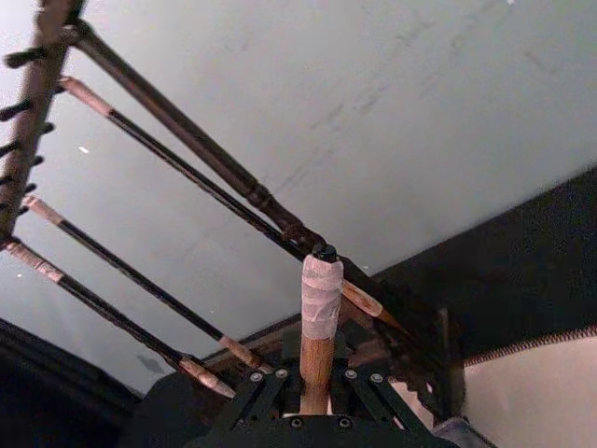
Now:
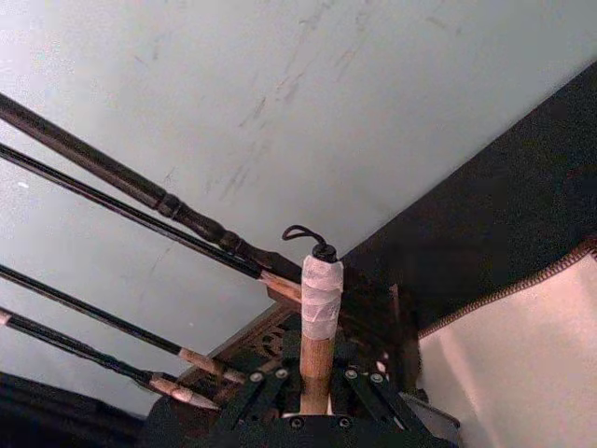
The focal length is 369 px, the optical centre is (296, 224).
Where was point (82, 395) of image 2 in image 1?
[86, 361]
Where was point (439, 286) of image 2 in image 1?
[491, 317]
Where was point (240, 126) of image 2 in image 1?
[310, 128]
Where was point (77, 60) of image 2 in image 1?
[168, 39]
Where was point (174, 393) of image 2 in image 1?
[201, 377]
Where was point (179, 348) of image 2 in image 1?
[221, 335]
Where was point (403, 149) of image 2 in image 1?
[468, 176]
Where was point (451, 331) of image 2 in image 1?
[501, 366]
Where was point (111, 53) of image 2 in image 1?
[202, 38]
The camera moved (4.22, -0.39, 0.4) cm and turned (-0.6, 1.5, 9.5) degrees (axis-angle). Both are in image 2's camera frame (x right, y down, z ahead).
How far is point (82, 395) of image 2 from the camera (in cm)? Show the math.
Match in image 1: (86, 361)
Lens distortion: small
Corrected for the turn = (86, 361) rotated by (0.6, -1.5, -9.5) degrees = (100, 392)
Shift in x = 100 - 82 = 18 px
Pixels from centre = 100 - 296 = -196 px
Depth = (focal length × move right - pixels from centre × move ahead) / shift = (369 × 4.22 - (-196) × 0.4) / 18 = (1557.18 - (-78.4)) / 18 = 1635.58 / 18 = 90.9 cm
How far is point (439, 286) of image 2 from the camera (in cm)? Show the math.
Match in image 1: (491, 317)
Lens distortion: small
Corrected for the turn = (491, 317) rotated by (0.6, -1.5, -9.5) degrees = (491, 280)
Shift in x = 491 - 439 = 52 px
Pixels from centre = 491 - 296 = 195 px
Depth = (focal length × move right - pixels from centre × move ahead) / shift = (369 × 4.22 - 195 × 0.4) / 52 = (1557.18 - 78) / 52 = 1479.18 / 52 = 28.4 cm
